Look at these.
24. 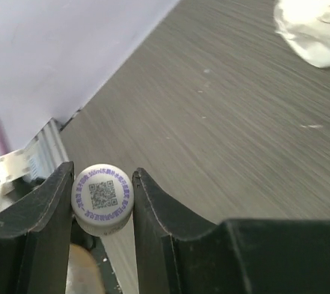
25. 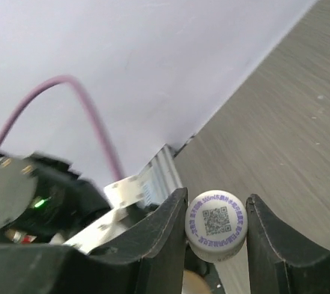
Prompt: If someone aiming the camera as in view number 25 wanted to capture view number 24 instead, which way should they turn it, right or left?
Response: Right

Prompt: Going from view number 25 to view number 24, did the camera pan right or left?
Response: Right

